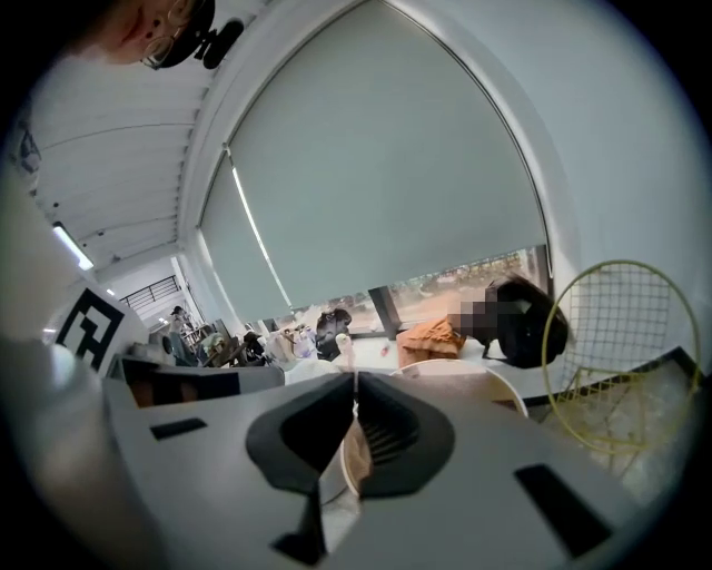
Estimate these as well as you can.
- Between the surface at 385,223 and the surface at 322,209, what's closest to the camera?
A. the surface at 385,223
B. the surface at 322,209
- A. the surface at 385,223
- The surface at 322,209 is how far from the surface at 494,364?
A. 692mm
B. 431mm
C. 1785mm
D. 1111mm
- D. 1111mm
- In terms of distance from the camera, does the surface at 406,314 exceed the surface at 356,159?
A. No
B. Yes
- B. Yes
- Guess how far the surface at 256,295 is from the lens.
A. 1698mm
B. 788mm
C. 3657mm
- A. 1698mm
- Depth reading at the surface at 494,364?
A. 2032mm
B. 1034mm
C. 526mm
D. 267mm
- C. 526mm
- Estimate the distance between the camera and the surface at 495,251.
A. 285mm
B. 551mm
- B. 551mm
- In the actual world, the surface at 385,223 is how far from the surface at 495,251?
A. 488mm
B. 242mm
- A. 488mm
